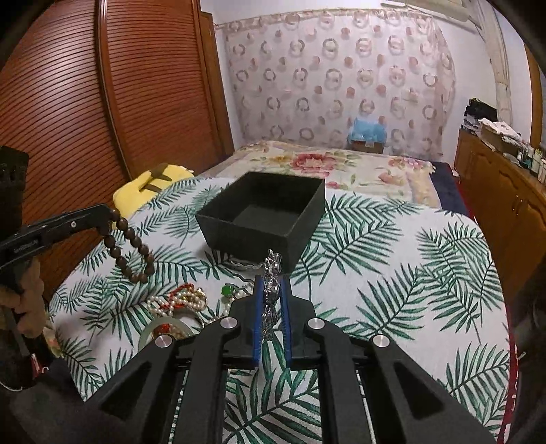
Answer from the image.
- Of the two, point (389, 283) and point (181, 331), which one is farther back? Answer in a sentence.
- Ranking point (389, 283) and point (181, 331) by depth, the farther comes out as point (389, 283).
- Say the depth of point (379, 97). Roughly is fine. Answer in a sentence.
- The z-distance from the camera to point (379, 97) is 148 cm.
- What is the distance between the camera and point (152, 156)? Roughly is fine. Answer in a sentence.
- Point (152, 156) appears at a camera distance of 90 cm.
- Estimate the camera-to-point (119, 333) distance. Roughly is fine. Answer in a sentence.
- Looking through the camera, point (119, 333) is about 18 cm away.
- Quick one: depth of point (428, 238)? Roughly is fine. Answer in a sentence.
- The camera sees point (428, 238) at a depth of 23 cm.
